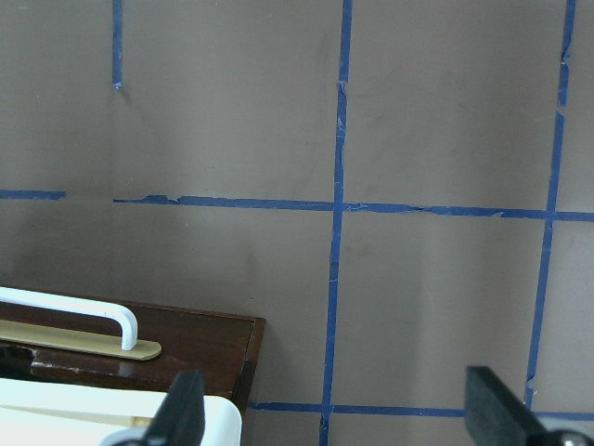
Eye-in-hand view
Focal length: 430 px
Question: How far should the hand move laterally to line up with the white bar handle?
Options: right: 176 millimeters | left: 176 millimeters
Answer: left: 176 millimeters

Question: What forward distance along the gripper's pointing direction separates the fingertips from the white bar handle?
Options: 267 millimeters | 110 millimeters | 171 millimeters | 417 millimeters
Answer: 171 millimeters

